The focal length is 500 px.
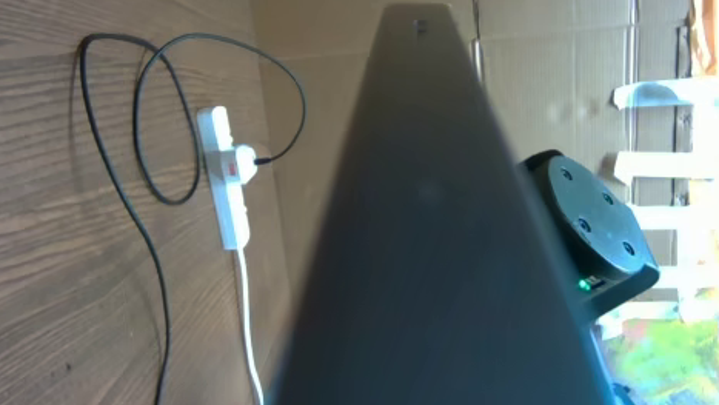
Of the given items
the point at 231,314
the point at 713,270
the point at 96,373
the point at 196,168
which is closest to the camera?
the point at 96,373

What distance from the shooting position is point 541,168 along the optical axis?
20.1cm

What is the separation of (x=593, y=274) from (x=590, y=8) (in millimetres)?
948

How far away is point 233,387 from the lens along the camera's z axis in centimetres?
71.5

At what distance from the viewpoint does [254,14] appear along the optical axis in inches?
39.56

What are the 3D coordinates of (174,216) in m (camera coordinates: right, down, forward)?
(-0.213, 0.016, 0.584)

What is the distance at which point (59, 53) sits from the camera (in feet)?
1.342

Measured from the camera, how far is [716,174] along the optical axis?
100.3cm

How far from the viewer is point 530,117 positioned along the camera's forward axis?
1.011 m

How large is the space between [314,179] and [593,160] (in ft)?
1.899

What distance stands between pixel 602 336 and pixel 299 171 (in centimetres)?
76.1

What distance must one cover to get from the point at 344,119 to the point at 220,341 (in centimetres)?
52.9

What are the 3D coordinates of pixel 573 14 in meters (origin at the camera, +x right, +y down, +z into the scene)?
(0.417, -0.365, 0.965)

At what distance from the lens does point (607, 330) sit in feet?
3.575

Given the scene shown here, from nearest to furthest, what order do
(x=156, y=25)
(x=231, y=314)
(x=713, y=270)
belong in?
(x=156, y=25)
(x=231, y=314)
(x=713, y=270)

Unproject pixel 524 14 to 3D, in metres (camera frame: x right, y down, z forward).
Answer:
(0.322, -0.366, 0.972)

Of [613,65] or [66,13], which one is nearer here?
[66,13]

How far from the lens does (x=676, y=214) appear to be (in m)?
1.026

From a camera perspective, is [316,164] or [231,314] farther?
[316,164]

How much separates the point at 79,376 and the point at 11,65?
239mm

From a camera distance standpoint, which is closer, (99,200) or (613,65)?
(99,200)

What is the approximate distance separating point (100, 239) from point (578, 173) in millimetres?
394

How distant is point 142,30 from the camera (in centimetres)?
55.1
